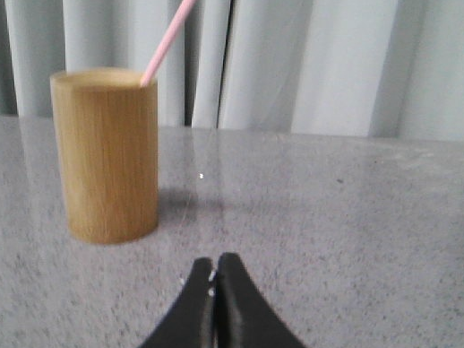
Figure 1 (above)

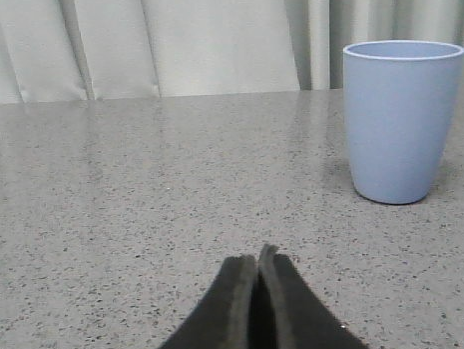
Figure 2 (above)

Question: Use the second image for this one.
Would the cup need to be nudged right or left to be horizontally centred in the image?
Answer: Left.

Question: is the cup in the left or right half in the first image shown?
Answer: Left.

